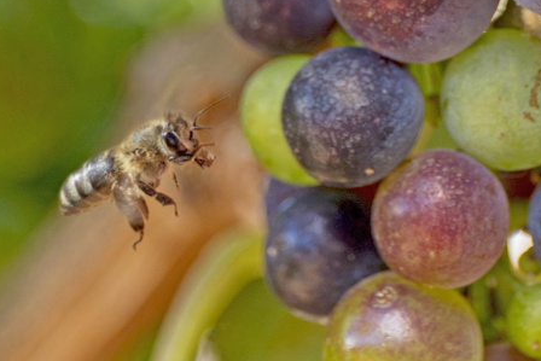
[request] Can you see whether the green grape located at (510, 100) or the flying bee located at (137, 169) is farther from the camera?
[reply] flying bee
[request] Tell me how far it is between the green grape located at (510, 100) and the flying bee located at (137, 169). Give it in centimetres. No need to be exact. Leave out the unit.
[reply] 4
